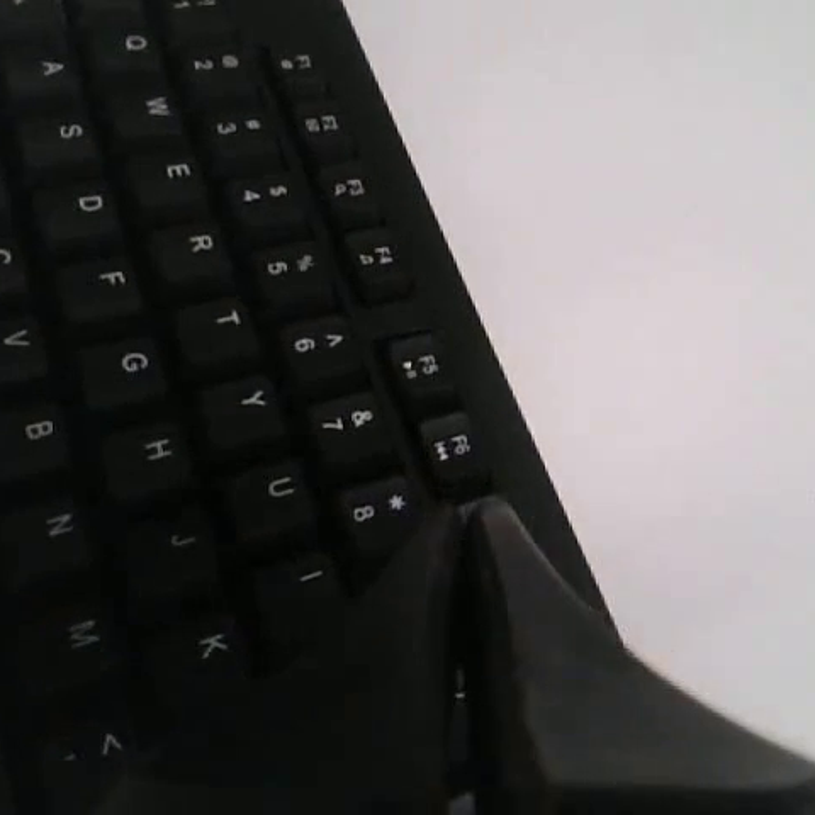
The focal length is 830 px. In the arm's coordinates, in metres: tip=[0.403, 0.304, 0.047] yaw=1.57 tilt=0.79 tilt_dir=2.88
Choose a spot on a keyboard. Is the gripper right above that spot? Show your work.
Keyboard: at (206, 372)
Where the gripper would land: (402, 635)
Error right in the image ≈ -0.040 m
Error up in the image ≈ 0.049 m
Image right, in the arm's axes = (cos(yaw), sin(yaw)) = (cos(1.57), sin(1.57)) = (0.001, 1.000)
Image up, in the arm's axes = (-sin(yaw), cos(yaw)) = (-1.000, 0.001)
Move = error right * image right + error up * image up = -0.040 * (0.001, 1.000) + 0.049 * (-1.000, 0.001) = (-0.049, -0.040) m
Target = tip + move = (0.403, 0.304) + (-0.049, -0.040) = (0.354, 0.264) m
Distance to move = sqrt((-0.049)^2 + (-0.040)^2) = 0.063 m
Lined up (within 0.02 m)? 0.063 >= 0.02, so no
